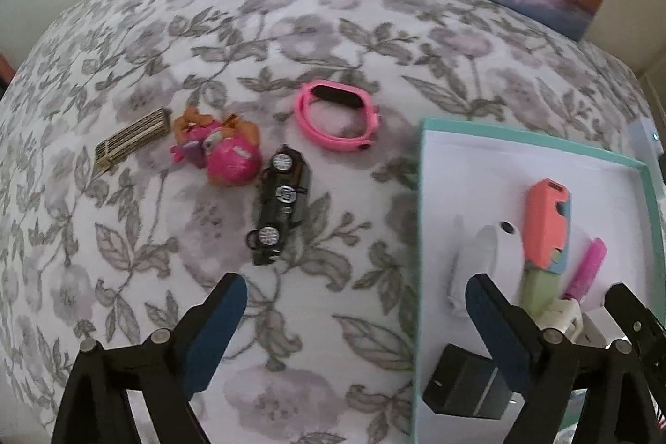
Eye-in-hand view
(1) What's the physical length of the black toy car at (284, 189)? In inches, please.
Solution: Estimated 2.7 in.
